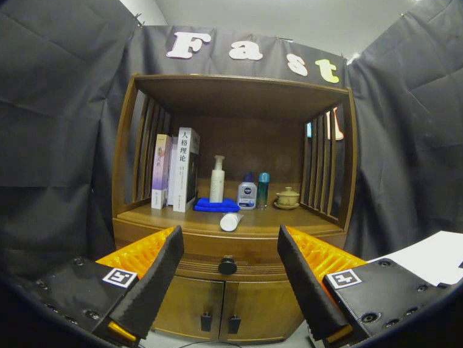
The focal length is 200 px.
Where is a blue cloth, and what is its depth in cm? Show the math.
Position in the image: (227, 206)
Endpoints: (195, 204), (238, 206)
Size in the image = √((238 - 195)² + (206 - 204)²) = 43 px
Physical size ≈ 12.8 cm
Distance from the camera = focal length · physical size / size in the image = 200 · 12.8 / 43 = 59.5 cm
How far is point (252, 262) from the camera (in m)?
0.358
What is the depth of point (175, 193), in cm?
51.8
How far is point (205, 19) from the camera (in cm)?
181.6
